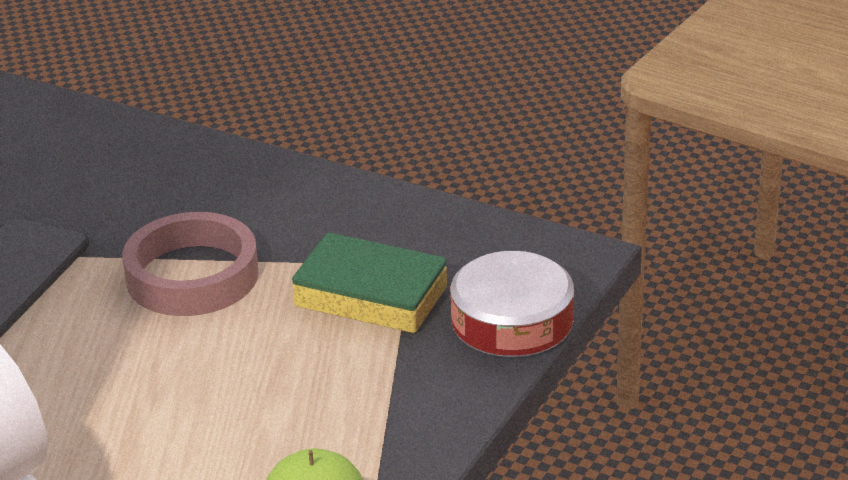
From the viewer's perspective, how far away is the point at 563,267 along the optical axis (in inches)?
55.25

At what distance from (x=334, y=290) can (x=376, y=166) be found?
1.53 m

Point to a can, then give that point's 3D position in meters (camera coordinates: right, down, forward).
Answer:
(512, 304), at (0.060, 0.044, 1.310)

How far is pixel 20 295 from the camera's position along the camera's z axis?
1.38 m

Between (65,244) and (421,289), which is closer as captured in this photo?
(421,289)

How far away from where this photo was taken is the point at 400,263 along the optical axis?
1367mm

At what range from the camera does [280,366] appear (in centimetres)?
131.6

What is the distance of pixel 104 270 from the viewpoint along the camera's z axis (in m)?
1.42

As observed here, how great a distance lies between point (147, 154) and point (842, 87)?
0.90 m

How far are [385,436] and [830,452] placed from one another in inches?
46.80

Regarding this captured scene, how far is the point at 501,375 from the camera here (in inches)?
51.33

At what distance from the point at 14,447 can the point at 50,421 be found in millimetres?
179

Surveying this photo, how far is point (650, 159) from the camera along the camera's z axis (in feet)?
9.40

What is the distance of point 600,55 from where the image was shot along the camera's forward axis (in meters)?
3.12

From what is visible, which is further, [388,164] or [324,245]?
[388,164]

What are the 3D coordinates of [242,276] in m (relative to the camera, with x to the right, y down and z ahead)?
(-0.129, 0.026, 1.373)

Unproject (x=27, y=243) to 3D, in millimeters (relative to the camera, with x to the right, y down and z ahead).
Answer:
(-294, 3, 1432)

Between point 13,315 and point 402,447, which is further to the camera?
point 13,315
